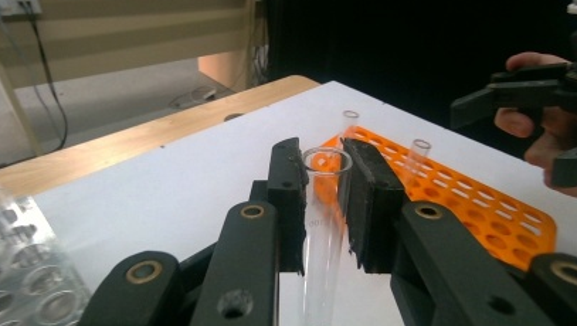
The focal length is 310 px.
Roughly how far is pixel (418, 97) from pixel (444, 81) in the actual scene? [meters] 0.110 m.
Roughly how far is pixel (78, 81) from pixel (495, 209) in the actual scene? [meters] 2.430 m.
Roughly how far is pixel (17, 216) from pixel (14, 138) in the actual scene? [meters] 1.742 m.
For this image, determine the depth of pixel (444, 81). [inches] 41.7 in.
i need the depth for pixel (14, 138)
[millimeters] 1510 mm.
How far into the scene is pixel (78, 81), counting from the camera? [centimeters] 203.6 cm.
